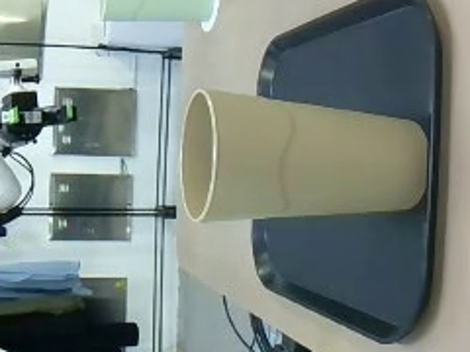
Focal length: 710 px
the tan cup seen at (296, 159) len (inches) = 7
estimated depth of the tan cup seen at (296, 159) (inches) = 17
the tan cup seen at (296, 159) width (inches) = 3
